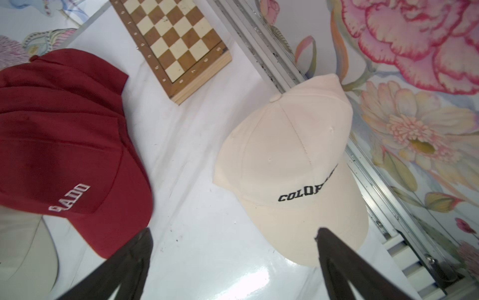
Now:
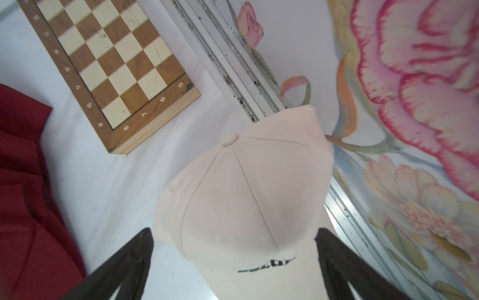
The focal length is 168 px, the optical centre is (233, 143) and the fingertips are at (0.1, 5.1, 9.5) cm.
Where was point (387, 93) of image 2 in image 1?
[360, 27]
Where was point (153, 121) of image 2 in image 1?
[199, 76]
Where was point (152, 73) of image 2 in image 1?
[198, 43]
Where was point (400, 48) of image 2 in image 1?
out of view
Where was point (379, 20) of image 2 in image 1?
out of view
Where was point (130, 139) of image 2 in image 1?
[183, 89]
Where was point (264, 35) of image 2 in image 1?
[280, 11]
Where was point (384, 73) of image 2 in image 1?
[356, 12]
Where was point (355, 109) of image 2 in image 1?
[345, 49]
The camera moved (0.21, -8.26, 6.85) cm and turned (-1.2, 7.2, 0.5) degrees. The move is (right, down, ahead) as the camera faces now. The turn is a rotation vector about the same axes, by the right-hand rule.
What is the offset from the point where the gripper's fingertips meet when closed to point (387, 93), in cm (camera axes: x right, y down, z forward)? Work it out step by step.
Same point in image 1: (360, 27)
Lens distortion: small, but non-square pixels can throw off triangulation
Depth ≈ 11.2 cm
Right of the camera ≈ 10.3 cm
Down from the camera ≈ -3.1 cm
Offset = (right, down, depth) - fingertips = (10.3, -3.1, 11.2) - (0.1, 5.1, 9.5) = (10.2, -8.2, 1.7) cm
Would closing now pinch that exact spot? no
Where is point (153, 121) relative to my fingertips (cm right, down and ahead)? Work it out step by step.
Same point in image 1: (199, 76)
Lens distortion: small, but non-square pixels can throw off triangulation
Depth ≈ 19.3 cm
Right of the camera ≈ -9.3 cm
Down from the camera ≈ -2.4 cm
Offset = (right, down, depth) - fingertips = (-9.3, -2.4, 19.3) - (0.1, 5.1, 9.5) = (-9.4, -7.5, 9.8) cm
Would closing now pinch that exact spot? no
